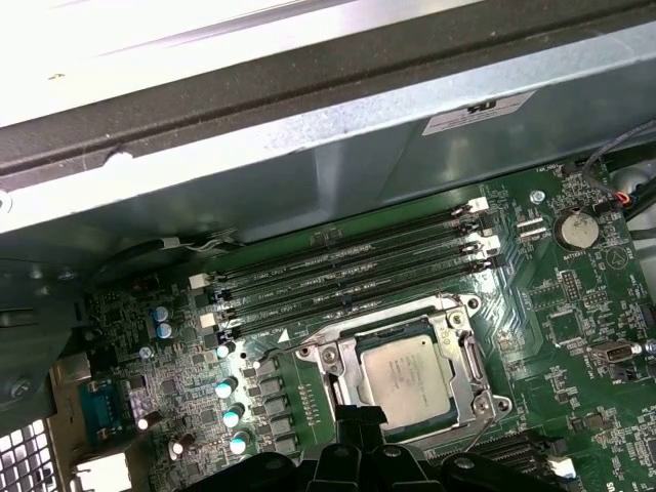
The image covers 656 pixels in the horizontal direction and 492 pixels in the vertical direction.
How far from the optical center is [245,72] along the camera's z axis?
0.240 ft

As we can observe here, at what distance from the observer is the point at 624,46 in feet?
0.25

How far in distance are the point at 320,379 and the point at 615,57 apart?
0.603 ft

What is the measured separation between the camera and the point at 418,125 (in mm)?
112

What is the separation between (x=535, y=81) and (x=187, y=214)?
0.12 m

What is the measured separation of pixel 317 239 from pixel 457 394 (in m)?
0.11

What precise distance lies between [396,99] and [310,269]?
0.494 ft

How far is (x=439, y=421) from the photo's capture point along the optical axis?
0.21m

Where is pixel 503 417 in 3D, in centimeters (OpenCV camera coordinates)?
(9.3, 8.8, 21.4)

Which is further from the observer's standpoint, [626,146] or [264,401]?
[626,146]

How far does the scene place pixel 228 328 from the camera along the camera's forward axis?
20.7 centimetres

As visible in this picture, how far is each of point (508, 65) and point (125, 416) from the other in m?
0.23

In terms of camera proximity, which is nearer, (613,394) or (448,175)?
(448,175)

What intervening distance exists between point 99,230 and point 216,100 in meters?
0.09

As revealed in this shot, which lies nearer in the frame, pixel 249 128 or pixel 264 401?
pixel 249 128

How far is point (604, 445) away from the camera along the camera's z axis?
0.21 meters

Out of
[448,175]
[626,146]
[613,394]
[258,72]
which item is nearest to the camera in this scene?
[258,72]

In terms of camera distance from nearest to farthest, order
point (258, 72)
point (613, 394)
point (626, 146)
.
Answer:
point (258, 72) < point (613, 394) < point (626, 146)

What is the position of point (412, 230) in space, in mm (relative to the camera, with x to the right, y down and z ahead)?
(46, -12, 220)

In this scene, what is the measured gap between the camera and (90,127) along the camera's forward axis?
0.237ft

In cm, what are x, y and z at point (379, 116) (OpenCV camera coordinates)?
(1.0, -2.5, 7.5)

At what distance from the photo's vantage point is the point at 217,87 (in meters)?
0.07

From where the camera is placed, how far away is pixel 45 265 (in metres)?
0.15
